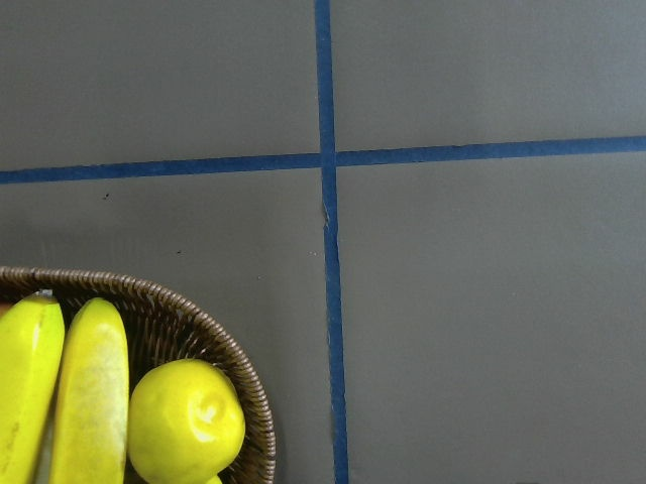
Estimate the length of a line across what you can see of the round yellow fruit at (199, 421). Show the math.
Physical size ~ 6.8 cm
Edge pixels: (128, 421), (244, 421)
Apparent size = 244 - 128 = 116 px
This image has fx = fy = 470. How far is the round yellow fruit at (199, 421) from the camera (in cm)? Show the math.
Distance from the camera = focal length * physical size / apparent size = 470 * 6.8 / 116 = 27.6 cm
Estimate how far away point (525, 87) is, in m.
0.31
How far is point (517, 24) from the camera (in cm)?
31.0
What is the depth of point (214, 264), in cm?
33.5
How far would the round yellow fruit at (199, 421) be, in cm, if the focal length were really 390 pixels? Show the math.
Distance from the camera = focal length * physical size / apparent size = 390 * 6.8 / 116 = 22.9 cm
